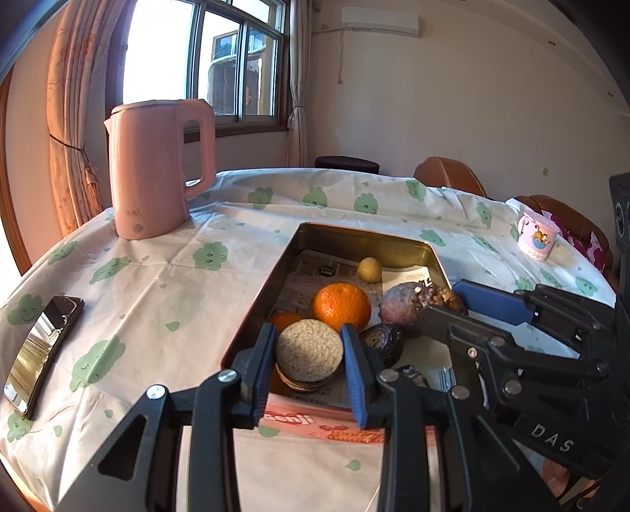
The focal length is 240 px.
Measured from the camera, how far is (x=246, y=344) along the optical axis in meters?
0.14

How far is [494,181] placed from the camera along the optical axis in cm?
185.5

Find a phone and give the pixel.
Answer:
[39, 350]

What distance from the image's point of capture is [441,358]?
163mm

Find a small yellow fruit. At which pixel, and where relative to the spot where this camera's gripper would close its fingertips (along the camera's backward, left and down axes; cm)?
[369,269], offset (-10.7, -6.2, -3.5)

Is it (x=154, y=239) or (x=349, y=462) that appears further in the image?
(x=154, y=239)

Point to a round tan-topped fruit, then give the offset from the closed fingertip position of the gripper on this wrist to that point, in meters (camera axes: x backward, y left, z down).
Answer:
[309,350], offset (0.027, -0.001, 0.001)

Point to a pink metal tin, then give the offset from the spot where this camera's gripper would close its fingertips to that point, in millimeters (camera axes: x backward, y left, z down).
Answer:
(354,236), offset (-127, -51, -71)

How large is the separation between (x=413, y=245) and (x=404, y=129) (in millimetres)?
2370

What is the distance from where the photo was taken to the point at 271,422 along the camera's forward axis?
0.12 m

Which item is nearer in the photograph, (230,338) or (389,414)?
(389,414)

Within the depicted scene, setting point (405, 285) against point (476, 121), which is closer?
point (405, 285)

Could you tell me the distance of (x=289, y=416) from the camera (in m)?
0.10

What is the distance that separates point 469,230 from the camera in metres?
0.41

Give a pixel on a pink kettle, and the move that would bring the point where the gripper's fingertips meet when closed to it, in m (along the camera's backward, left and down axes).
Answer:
(157, 169), offset (-0.150, 0.221, -0.182)

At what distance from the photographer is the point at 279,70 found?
1.66 m

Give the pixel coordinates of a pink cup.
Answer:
[537, 236]

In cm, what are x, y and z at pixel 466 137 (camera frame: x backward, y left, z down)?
(-176.5, -158.8, -133.1)

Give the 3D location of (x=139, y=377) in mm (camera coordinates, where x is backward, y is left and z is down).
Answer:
(-132, 124, 79)

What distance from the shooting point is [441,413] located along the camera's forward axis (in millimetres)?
60

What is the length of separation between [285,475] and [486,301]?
15.6 centimetres

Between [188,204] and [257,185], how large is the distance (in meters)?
0.14

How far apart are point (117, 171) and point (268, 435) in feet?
1.24
